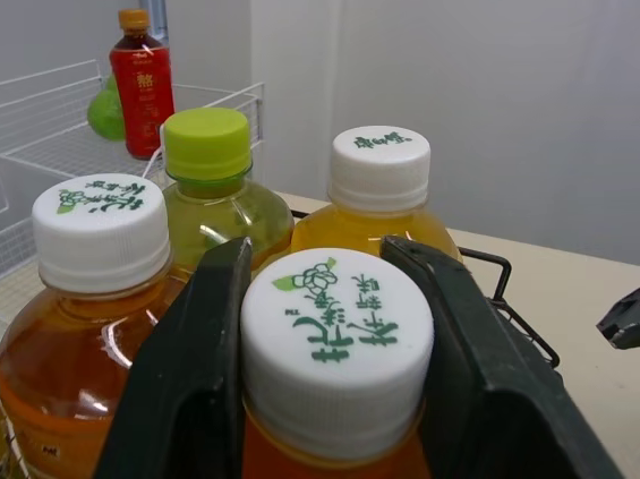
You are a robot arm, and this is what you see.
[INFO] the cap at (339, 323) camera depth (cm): 6.9
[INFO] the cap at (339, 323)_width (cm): 2.8
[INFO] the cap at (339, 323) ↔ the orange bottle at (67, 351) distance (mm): 74
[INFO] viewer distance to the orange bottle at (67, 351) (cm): 10.7
